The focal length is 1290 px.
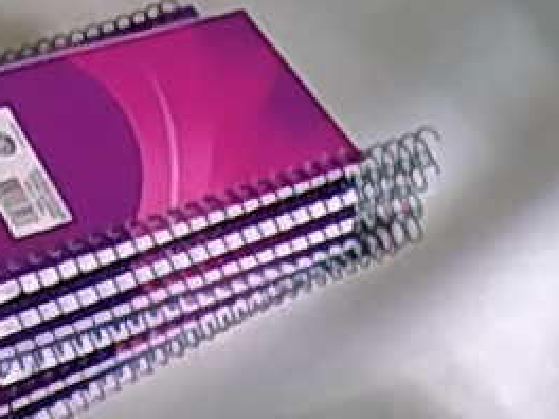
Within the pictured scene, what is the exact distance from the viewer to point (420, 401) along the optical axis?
431 millimetres

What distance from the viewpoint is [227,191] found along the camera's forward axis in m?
0.398

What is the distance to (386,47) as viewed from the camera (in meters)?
0.558

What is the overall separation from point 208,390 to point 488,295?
0.359ft

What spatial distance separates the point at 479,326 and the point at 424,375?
0.101ft

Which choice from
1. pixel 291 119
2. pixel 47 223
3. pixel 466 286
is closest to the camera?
pixel 47 223

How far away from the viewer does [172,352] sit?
1.400ft

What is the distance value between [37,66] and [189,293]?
0.091 m

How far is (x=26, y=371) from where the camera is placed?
0.385 m

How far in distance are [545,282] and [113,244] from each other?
0.173 metres

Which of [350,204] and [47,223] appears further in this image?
[350,204]

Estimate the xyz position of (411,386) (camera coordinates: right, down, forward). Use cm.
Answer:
(4.3, 5.8, 43.3)

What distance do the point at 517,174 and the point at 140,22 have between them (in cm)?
16.0

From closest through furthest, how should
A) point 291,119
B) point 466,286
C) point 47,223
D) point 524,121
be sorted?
point 47,223 < point 291,119 < point 466,286 < point 524,121

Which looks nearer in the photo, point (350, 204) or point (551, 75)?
point (350, 204)

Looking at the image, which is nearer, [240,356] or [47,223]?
[47,223]

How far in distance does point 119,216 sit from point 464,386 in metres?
0.135

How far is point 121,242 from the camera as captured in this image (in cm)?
37.8

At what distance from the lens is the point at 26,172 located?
1.278 feet

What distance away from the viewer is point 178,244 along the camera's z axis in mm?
392

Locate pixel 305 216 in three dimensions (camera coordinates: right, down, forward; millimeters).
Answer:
(8, 2, 419)

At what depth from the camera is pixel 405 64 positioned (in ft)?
1.794

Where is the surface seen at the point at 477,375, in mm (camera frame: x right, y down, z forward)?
(65, 55, 443)
